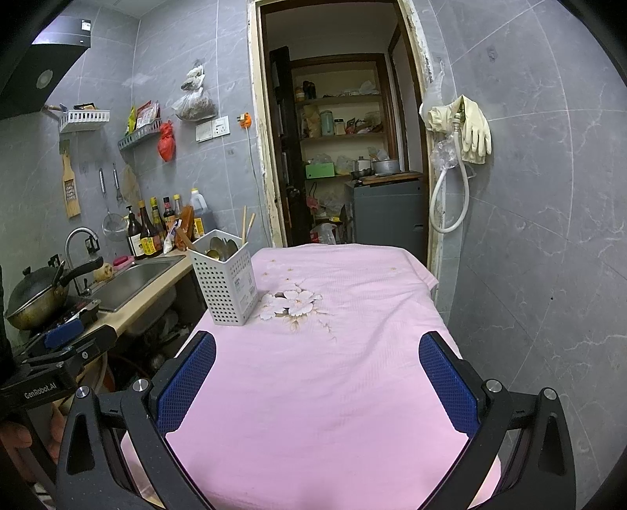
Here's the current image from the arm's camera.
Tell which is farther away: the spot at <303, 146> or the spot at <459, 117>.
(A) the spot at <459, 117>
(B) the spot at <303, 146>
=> B
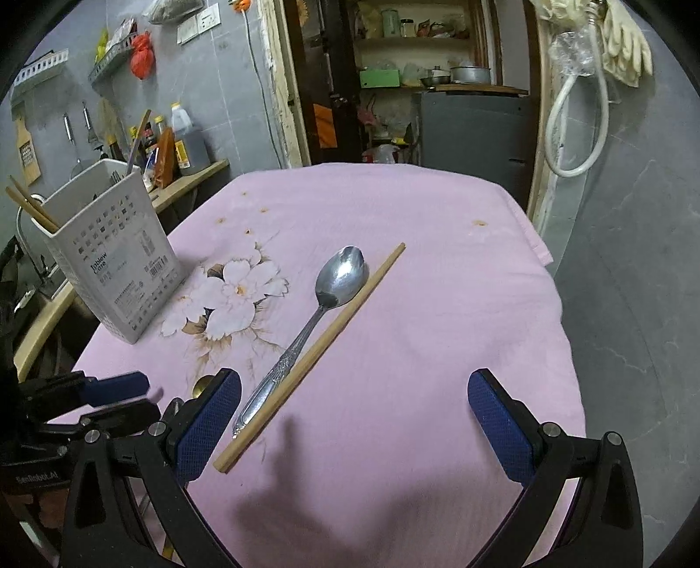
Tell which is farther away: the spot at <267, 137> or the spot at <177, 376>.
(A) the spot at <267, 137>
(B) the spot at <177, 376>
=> A
